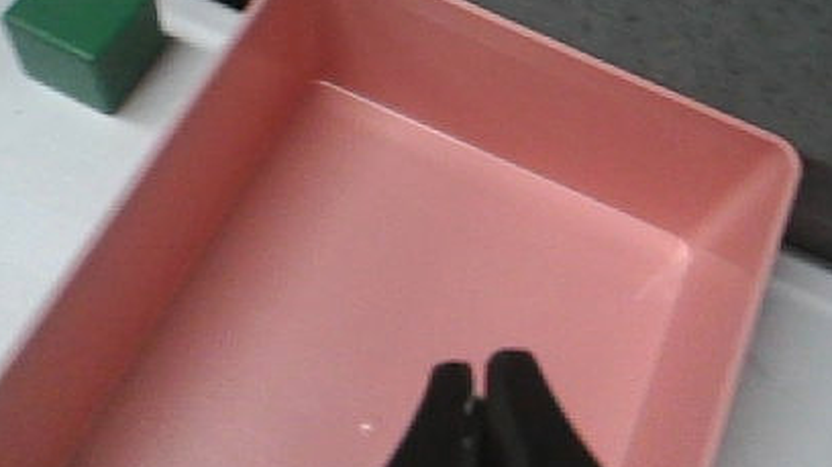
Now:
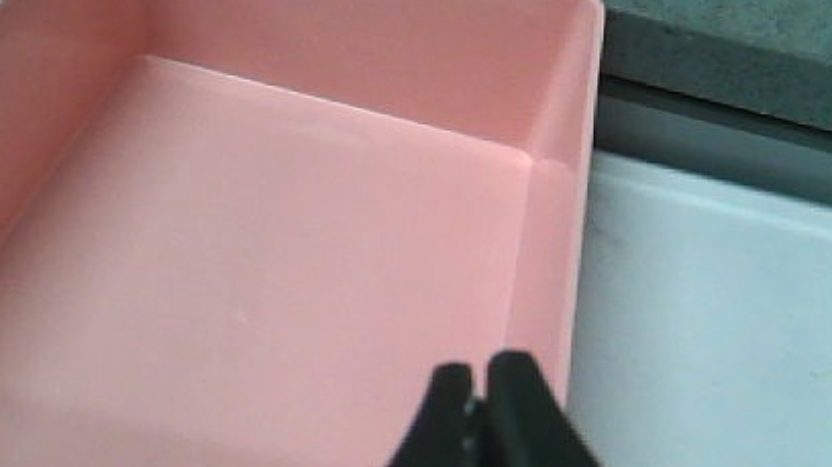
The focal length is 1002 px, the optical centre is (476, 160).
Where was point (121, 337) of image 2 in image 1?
[265, 436]
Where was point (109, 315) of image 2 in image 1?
[256, 409]
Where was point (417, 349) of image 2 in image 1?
out of view
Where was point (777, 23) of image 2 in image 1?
out of view
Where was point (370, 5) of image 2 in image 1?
[549, 102]
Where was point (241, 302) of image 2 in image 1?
[377, 408]
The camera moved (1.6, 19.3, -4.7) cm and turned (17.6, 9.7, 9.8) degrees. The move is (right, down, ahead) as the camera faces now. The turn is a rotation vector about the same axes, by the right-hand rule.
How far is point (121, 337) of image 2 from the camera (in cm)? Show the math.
Same point in image 1: (265, 436)
Lens distortion: small
Corrected for the turn = (265, 436) rotated by (-17.6, -9.7, -9.8) degrees = (121, 895)
Disparity in y = 895 − 337 = 558 px
Pixels from centre = 895 − 160 = 735 px
Depth = (focal length × move down − pixels from centre × move ahead) / disparity = (1002 × 19.3 − 735 × (-4.7)) / 558 = (19338.6 − (-3454.5)) / 558 = 22793.1 / 558 = 40.8 cm
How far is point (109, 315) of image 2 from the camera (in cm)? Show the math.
Same point in image 1: (256, 409)
Lens distortion: small
Corrected for the turn = (256, 409) rotated by (-17.6, -9.7, -9.8) degrees = (107, 861)
Disparity in y = 861 − 315 = 546 px
Pixels from centre = 861 − 160 = 701 px
Depth = (focal length × move down − pixels from centre × move ahead) / disparity = (1002 × 19.3 − 701 × (-4.7)) / 546 = (19338.6 − (-3294.7)) / 546 = 22633.3 / 546 = 41.5 cm
